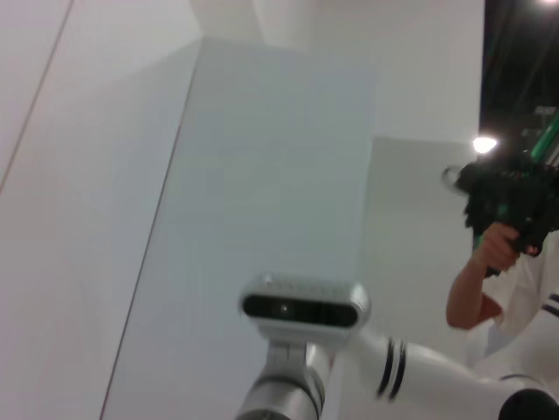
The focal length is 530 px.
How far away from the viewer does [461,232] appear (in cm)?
193.2

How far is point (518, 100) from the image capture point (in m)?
4.39

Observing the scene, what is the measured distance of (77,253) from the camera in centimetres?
78.2

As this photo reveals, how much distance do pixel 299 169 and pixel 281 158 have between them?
0.04 m

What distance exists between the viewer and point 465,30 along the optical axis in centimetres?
223.3

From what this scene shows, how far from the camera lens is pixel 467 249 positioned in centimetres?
190.6

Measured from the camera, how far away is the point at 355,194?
1.03 m

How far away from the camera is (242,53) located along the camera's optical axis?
1142 millimetres

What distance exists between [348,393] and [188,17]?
132.6cm

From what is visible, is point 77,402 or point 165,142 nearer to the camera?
point 77,402

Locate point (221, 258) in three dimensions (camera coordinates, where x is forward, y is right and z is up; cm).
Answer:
(99.6, -9.8, -8.7)

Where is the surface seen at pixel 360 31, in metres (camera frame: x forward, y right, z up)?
(2.328, 0.376, 0.787)

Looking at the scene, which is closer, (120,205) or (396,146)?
(120,205)

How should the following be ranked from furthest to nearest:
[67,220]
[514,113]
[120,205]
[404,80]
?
[514,113]
[404,80]
[120,205]
[67,220]

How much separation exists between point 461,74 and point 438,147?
33.9cm

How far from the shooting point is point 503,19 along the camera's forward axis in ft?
12.36

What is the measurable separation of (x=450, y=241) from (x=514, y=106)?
10.019 feet
